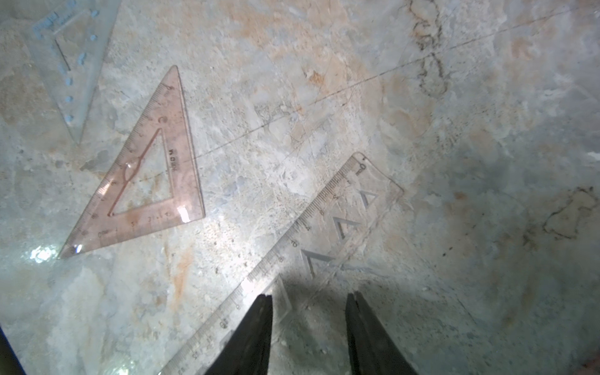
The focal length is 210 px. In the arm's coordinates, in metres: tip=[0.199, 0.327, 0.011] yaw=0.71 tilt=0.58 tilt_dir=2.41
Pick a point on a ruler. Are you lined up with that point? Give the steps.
Ruler: at (348, 207)
Spot straight below the gripper: (308, 294)
Error right in the image ≈ 0.022 m
Error up in the image ≈ 0.042 m
Image right, in the arm's axes = (cos(yaw), sin(yaw)) = (cos(0.71), sin(0.71)) = (0.758, 0.652)
Image up, in the arm's axes = (-sin(yaw), cos(yaw)) = (-0.652, 0.758)
Move = error right · image right + error up · image up = 0.022 · (0.758, 0.652) + 0.042 · (-0.652, 0.758) = (-0.011, 0.046) m
Goal = tip + move = (0.199, 0.327) + (-0.011, 0.046) = (0.188, 0.373) m
Length of the move = √((-0.011)² + 0.046²) = 0.047 m
Lined up (within 0.02 m)? 0.047 ≥ 0.02, so no
